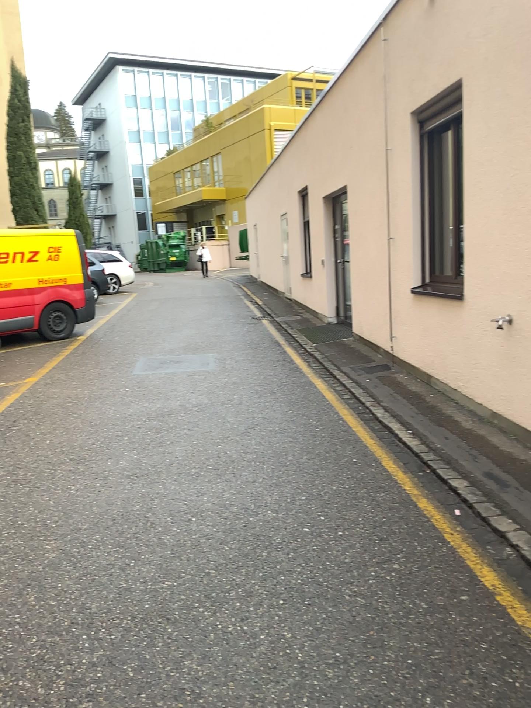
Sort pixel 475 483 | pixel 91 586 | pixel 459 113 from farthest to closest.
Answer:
pixel 459 113 > pixel 475 483 > pixel 91 586

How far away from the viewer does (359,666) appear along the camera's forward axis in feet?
7.07

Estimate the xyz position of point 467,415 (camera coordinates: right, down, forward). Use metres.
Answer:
(1.67, 0.56, 4.83)

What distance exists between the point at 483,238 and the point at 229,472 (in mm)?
2582

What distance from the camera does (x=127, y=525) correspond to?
3.29 meters

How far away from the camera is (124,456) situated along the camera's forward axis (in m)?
4.33

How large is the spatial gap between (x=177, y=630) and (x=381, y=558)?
1.05m

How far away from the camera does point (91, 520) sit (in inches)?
132

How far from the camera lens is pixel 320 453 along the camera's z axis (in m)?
4.27

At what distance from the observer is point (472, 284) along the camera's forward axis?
4.69 meters

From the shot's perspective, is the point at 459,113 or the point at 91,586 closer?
the point at 91,586

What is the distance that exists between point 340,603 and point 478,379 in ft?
9.03

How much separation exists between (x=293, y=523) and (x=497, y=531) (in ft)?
3.52

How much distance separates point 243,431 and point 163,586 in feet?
7.00

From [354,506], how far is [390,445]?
1.01 metres

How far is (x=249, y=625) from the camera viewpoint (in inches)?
94.7

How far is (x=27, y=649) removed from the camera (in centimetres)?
231

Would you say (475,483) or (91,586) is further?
(475,483)

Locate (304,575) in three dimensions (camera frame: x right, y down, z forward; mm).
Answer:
(187, 1072, 2750)

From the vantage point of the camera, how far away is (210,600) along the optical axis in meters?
2.58

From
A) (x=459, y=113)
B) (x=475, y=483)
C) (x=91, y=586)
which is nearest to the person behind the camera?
(x=91, y=586)

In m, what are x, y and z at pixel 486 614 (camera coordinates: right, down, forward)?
(0.92, 1.11, 2.43)
